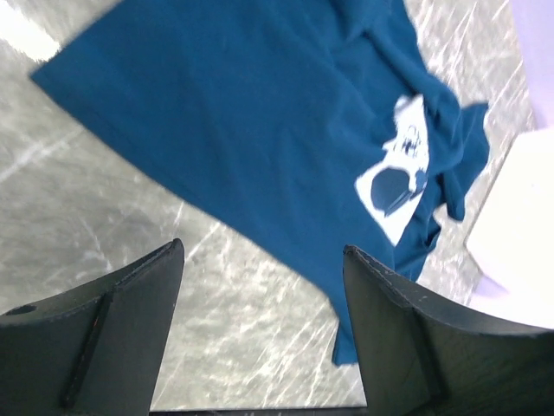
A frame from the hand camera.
**lateral offset of the blue cloth located at (258, 107) from the gripper fingers? Round it.**
1cm to the left

